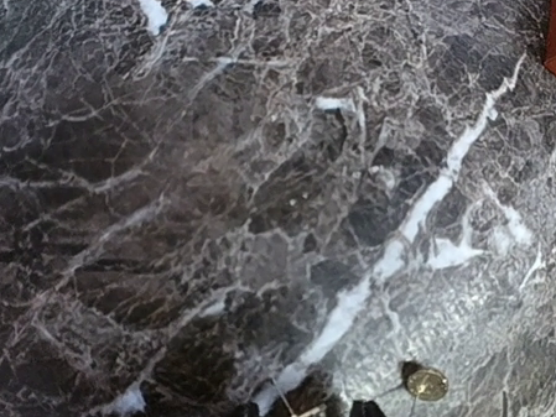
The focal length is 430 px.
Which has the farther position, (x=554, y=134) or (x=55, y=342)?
(x=554, y=134)

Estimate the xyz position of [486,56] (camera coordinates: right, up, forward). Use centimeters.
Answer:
(7.3, 5.4, 13.1)

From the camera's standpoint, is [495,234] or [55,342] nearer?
[55,342]

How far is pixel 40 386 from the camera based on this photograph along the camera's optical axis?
8.8cm

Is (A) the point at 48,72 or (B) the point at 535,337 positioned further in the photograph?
(B) the point at 535,337

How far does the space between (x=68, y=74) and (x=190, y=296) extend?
0.066m

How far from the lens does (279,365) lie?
102mm

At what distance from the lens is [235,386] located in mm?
99

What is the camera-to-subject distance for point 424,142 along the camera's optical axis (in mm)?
120

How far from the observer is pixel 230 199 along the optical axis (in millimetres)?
105

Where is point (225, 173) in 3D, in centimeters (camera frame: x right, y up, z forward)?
(-1.3, 0.9, 10.6)

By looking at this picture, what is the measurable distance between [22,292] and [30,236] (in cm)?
1.4

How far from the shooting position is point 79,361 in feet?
0.299

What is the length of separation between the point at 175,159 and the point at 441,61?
0.293ft

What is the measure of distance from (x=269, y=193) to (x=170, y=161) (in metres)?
0.026

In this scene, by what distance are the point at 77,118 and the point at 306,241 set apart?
2.64 inches

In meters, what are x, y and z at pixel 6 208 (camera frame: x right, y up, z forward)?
(-0.068, 0.000, 0.092)

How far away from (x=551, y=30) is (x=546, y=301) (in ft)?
0.361

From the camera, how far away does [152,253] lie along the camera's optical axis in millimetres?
99

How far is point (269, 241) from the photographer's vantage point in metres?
0.106

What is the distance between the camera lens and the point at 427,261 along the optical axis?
0.115 m
